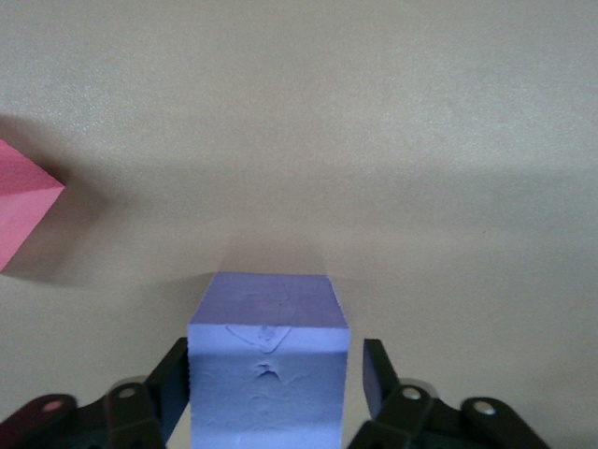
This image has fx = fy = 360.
how far is the purple block at x=268, y=359 from the spot at x=114, y=409 in real life
Measure in centimetres.
5.0

At what distance from the camera does the purple block at x=268, y=359 appear? Measure in centimetres.
13.1

What's the as-the-crow-flies distance from the spot at x=424, y=17 to the spot at x=64, y=166? Measure in centimetres.
18.5

I'm trying to figure out if the spot at x=444, y=240 or the spot at x=114, y=409 is closer to the camera. Which?
spot at x=114, y=409

quick q: the spot at x=64, y=166 under 10 cm from the cam?
Nope

At what distance from the camera does the spot at x=183, y=256 appear? Measure in centimetres.
18.5

Is the separation between the spot at x=89, y=273 and the camera under 34 cm?
Yep

